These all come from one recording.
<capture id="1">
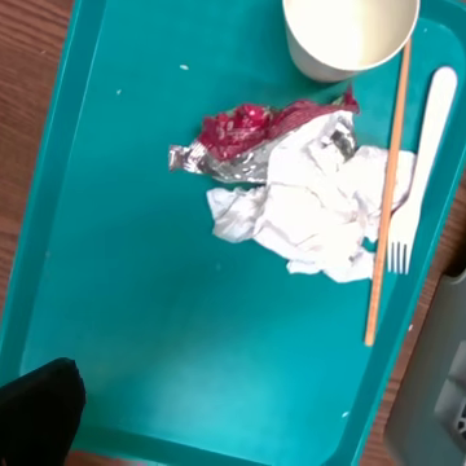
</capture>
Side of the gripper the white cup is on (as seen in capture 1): right
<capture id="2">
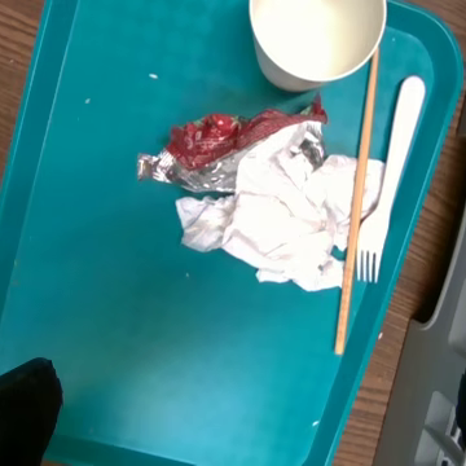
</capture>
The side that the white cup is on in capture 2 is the right.
